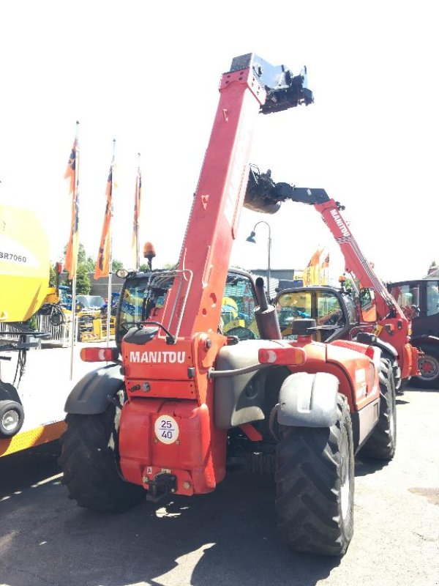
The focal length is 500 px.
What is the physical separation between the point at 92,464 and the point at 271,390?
1605 mm

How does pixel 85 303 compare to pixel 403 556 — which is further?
pixel 85 303

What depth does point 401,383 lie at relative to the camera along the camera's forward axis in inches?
410

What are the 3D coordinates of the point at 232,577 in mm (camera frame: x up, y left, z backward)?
(-1825, -82, -3195)

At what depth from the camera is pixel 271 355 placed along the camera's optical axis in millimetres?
3441

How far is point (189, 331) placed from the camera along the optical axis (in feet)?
11.3

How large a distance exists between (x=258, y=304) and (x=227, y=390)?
160 cm

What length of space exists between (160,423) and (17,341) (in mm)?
2000

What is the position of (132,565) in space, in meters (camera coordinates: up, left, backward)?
(-1.84, 0.59, -3.36)

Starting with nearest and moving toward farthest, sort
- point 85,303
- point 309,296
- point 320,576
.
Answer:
point 320,576 < point 309,296 < point 85,303

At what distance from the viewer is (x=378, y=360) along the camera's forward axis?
19.2ft

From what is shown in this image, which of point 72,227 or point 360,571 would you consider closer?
point 360,571

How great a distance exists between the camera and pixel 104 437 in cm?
398

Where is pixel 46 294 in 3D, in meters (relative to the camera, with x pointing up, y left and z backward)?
(-0.02, 1.90, -5.46)

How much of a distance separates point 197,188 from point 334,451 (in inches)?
88.3

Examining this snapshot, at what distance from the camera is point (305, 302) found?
9.09m

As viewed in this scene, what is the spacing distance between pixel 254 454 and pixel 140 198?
962 centimetres

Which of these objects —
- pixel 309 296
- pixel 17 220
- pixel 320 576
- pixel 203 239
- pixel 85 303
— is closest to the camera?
pixel 320 576

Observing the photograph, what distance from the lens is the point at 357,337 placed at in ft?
21.4

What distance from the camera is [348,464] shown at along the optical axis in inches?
149

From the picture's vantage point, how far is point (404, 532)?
153 inches

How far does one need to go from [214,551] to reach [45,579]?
3.73ft

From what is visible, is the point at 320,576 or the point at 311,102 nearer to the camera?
the point at 320,576
